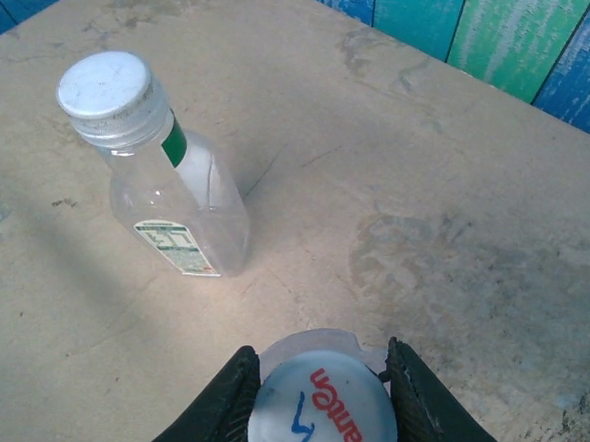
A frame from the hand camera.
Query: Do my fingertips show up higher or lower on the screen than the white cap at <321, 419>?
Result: Higher.
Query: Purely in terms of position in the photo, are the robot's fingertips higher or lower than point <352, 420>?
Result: Higher.
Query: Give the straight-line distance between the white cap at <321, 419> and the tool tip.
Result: 1.7 centimetres.
